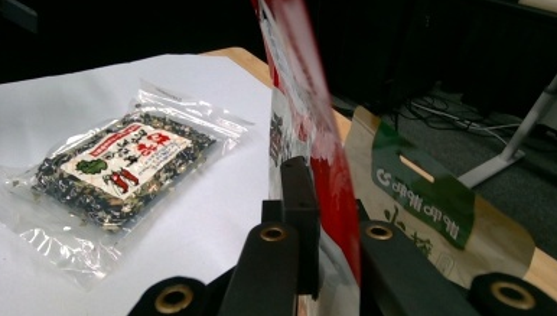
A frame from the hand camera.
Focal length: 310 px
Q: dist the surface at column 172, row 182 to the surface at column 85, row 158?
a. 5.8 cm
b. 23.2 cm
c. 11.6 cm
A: c.
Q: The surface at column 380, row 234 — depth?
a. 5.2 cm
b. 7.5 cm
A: b.
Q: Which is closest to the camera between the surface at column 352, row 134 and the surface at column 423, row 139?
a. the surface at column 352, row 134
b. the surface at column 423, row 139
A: a.
